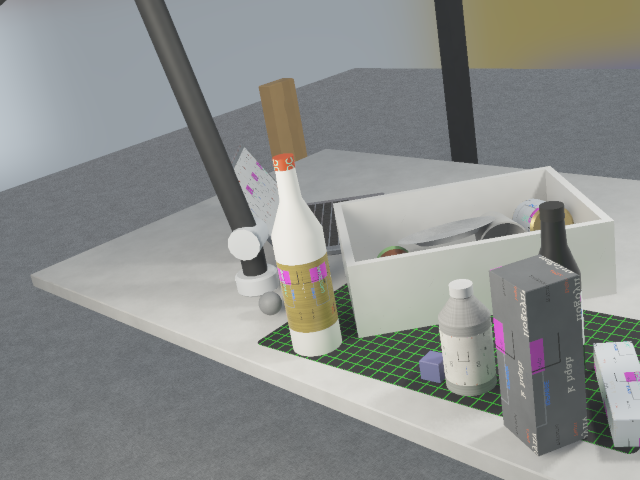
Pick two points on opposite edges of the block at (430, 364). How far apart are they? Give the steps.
Physical size ≈ 4.0 cm
Edges: (429, 351), (433, 381)
Apparent size = √((433 − 429)² + (381 − 351)²) = 30 px
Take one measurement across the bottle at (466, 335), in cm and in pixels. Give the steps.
Physical size ≈ 15.3 cm
Edges: (460, 279), (473, 395)
Apparent size = √((473 − 460)² + (395 − 279)²) = 117 px
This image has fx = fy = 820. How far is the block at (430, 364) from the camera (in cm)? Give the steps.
Depth = focal length × physical size ÷ apparent size = 820 × 4.0 ÷ 30 = 109.3 cm
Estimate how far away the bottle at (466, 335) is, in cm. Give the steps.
Depth = focal length × physical size ÷ apparent size = 820 × 15.3 ÷ 117 = 107.2 cm
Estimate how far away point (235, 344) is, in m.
1.310
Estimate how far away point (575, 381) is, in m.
0.917
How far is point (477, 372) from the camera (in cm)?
105.4
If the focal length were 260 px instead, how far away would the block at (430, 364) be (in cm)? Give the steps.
Depth = focal length × physical size ÷ apparent size = 260 × 4.0 ÷ 30 = 34.7 cm
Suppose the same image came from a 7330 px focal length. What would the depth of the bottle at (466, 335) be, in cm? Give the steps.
Depth = focal length × physical size ÷ apparent size = 7330 × 15.3 ÷ 117 = 958.5 cm
